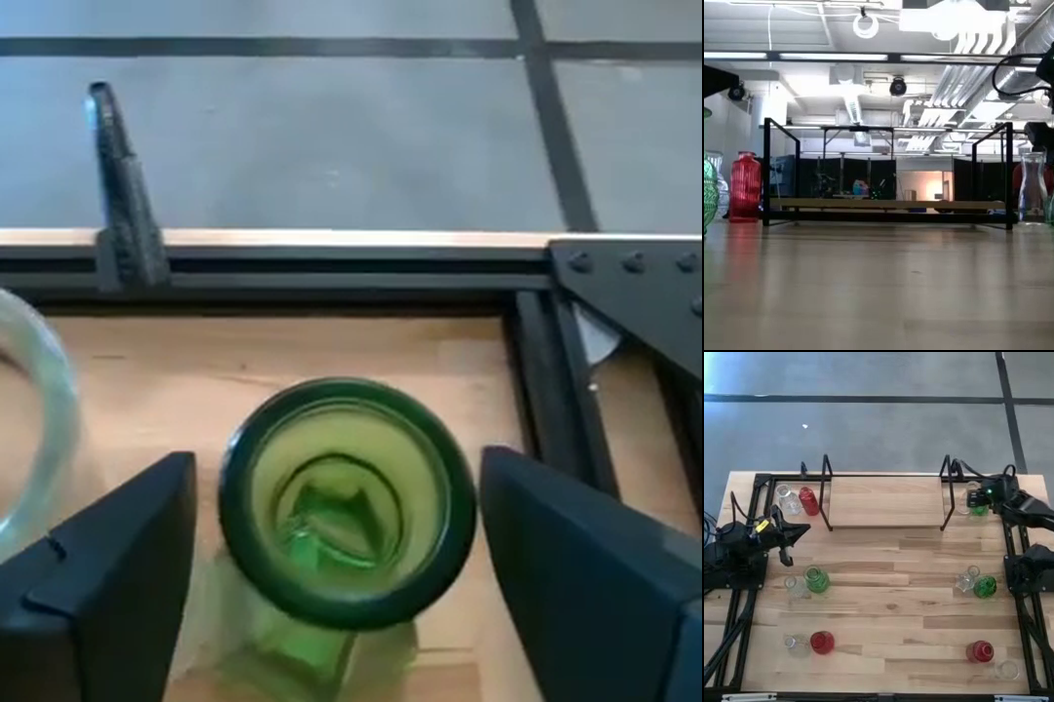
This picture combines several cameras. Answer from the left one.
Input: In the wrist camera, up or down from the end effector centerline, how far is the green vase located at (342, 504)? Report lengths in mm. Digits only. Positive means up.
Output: -6
